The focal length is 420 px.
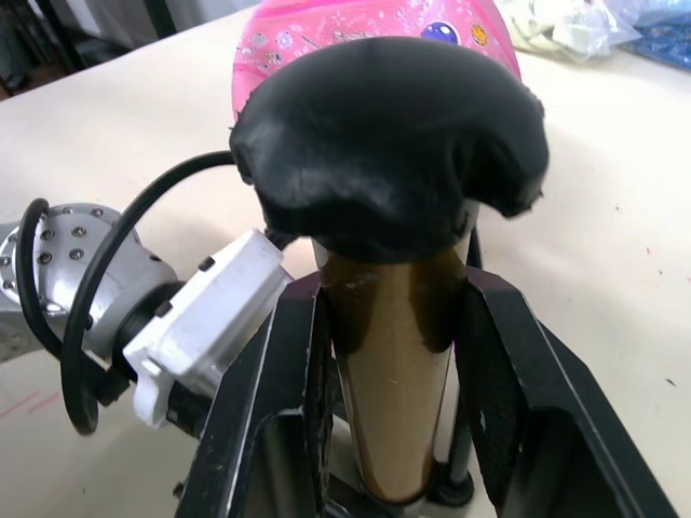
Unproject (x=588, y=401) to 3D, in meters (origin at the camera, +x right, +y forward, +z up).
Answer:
(0.036, 0.060, -0.021)

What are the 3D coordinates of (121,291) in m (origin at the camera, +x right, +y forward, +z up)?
(-0.091, 0.169, -0.014)

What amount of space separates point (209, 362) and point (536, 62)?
17.47 inches

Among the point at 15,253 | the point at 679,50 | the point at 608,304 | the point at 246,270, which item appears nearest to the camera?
the point at 246,270

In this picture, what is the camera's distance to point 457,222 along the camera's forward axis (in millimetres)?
65

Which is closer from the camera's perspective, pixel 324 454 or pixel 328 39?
pixel 324 454

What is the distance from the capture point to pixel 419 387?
0.094 m

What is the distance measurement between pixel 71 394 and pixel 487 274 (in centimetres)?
15.2

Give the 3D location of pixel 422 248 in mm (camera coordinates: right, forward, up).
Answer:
(12, 65, 1)

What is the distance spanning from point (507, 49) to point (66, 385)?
0.247 metres

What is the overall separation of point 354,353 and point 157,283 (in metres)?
0.124

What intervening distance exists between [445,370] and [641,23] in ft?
1.646

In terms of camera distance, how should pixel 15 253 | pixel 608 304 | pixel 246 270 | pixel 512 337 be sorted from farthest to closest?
pixel 608 304 → pixel 15 253 → pixel 246 270 → pixel 512 337

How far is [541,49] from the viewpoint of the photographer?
450mm

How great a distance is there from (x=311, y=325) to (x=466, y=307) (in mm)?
31

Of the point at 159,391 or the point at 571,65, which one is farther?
the point at 571,65

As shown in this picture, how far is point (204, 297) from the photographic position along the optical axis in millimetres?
128

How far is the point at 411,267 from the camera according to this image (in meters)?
0.069

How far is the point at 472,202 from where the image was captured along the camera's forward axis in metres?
0.066

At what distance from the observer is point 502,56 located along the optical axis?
20.9cm

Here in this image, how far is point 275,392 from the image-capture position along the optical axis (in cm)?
6.0

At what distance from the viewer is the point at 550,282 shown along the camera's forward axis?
0.237 metres
